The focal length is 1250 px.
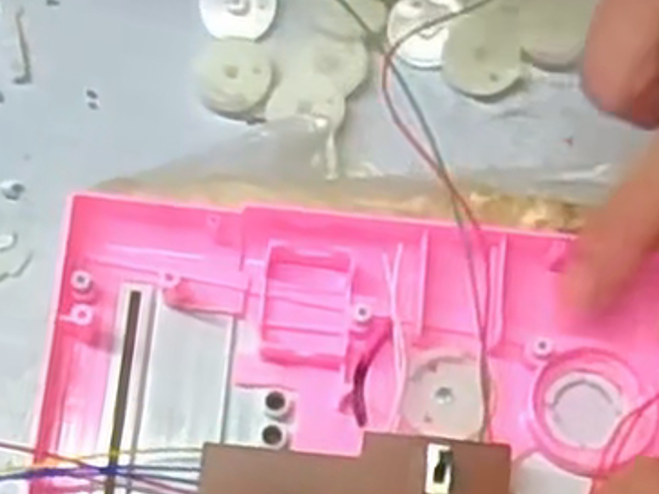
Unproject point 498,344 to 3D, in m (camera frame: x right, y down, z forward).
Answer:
(0.042, 0.024, 0.313)

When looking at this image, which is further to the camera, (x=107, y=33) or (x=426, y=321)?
(x=107, y=33)

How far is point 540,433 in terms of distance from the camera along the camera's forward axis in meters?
0.308

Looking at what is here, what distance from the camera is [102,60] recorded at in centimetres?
38.0

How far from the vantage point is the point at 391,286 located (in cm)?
31.7

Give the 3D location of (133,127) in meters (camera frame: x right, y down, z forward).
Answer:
(-0.059, -0.036, 0.371)

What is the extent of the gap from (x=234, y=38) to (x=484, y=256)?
0.109 metres

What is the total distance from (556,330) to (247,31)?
5.19 inches

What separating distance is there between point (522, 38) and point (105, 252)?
0.473 feet

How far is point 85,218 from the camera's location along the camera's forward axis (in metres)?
0.306

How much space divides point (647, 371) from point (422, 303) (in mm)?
57

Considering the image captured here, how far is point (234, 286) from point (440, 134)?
3.71 inches

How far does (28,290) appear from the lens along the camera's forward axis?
355mm

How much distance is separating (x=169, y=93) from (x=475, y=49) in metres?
0.091

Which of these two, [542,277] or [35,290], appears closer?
[542,277]

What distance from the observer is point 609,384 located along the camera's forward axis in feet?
1.037

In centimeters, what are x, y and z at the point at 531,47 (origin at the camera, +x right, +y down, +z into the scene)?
(5.9, -5.8, 37.5)

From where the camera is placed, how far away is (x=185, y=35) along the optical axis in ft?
1.249

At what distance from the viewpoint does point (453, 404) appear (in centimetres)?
31.0

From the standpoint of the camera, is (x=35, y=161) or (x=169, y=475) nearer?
(x=169, y=475)

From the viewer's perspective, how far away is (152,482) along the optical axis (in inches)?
11.42
